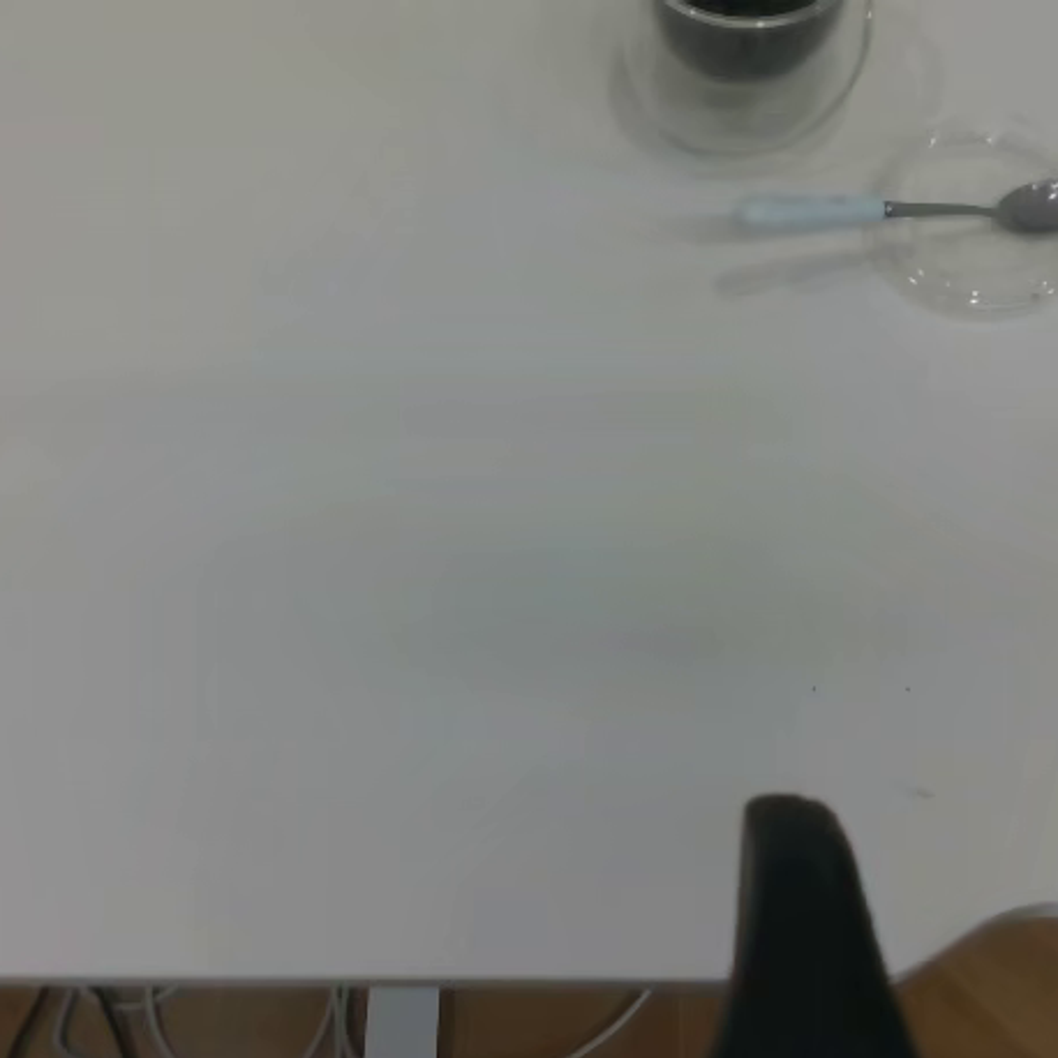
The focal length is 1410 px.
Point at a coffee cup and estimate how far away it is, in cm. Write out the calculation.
Location: (747, 49)
Edges: (671, 40), (821, 40)
Size in the image = 821 - 671 = 150 px
True size ~ 5.7 cm
Depth = focal length * true size / size in the image = 1410 * 5.7 / 150 = 53.6 cm
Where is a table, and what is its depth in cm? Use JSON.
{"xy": [269, 578], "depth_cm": 51.0}
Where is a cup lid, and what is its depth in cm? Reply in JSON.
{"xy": [987, 232], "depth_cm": 55.9}
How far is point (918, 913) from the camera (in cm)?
44.7
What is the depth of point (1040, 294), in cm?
54.6
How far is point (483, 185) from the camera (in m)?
0.584
